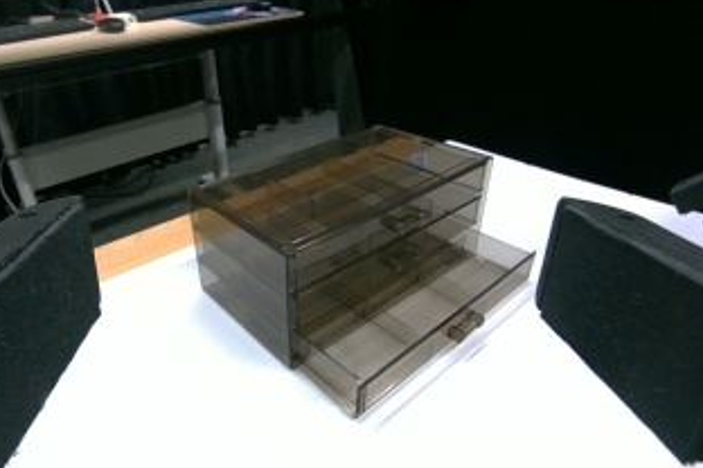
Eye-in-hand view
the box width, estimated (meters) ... 0.242
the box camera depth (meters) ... 0.343
